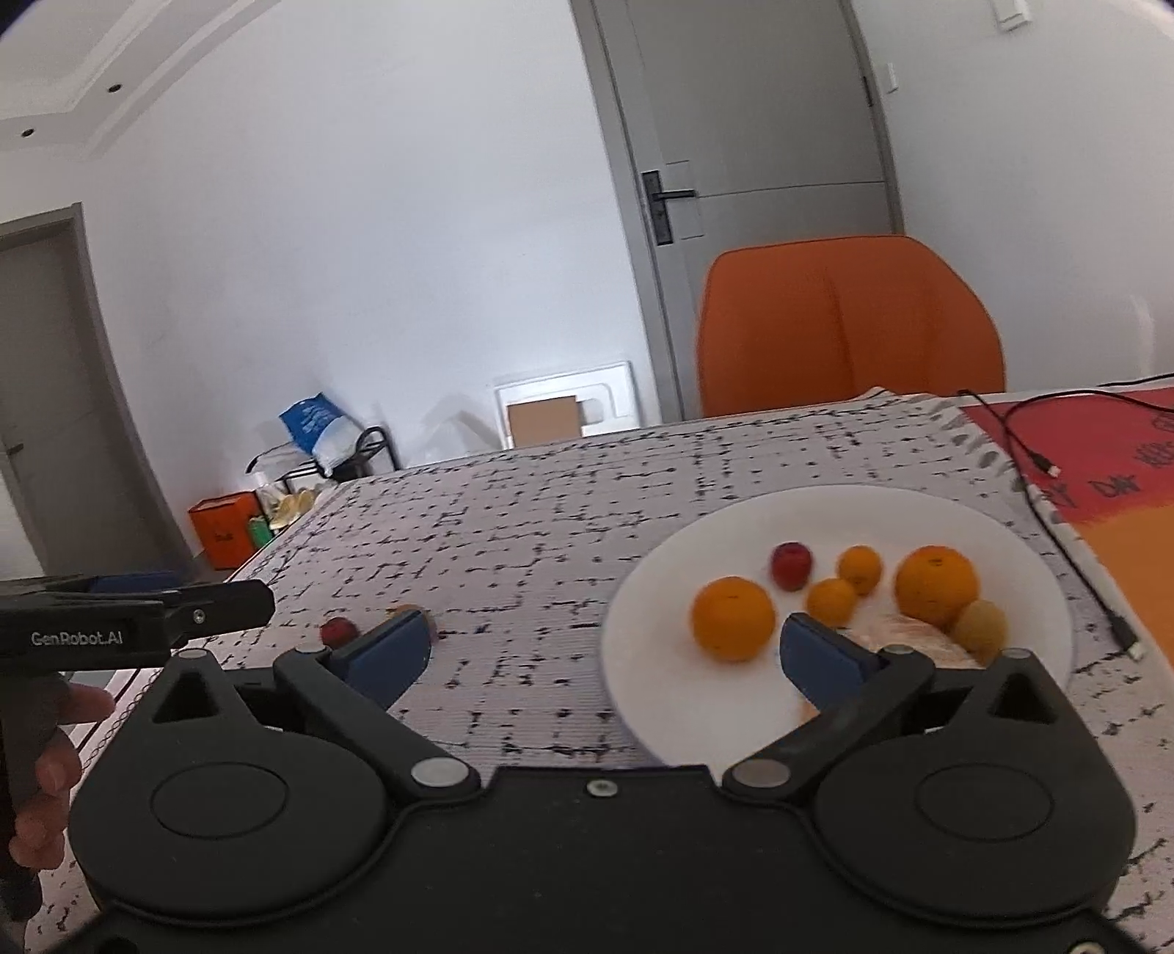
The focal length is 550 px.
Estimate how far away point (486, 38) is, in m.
1.304
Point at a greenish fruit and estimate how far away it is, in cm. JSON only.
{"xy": [980, 628], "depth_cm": 18.1}
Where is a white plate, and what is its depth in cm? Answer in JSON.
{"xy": [997, 563], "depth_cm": 20.9}
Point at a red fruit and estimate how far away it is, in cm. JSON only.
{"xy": [791, 566], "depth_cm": 26.7}
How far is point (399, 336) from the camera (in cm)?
179.5
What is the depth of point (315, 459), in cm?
178.0
